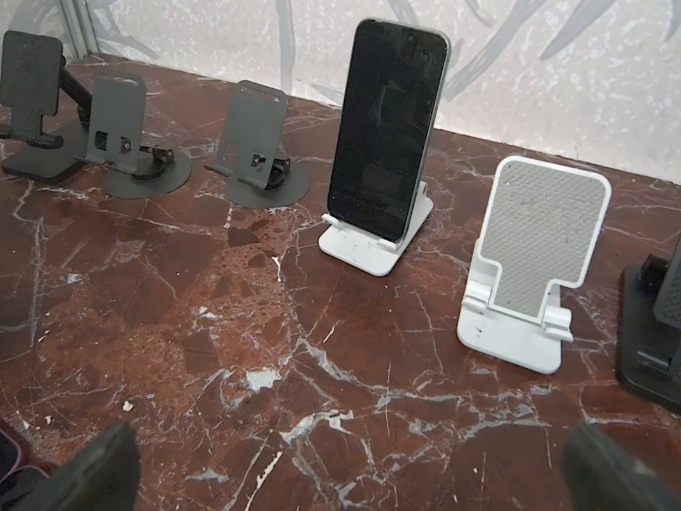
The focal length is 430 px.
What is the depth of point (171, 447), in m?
0.236
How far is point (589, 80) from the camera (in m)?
0.486
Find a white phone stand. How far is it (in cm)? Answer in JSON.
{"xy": [548, 201], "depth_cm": 26.6}
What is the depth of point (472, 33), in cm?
51.2
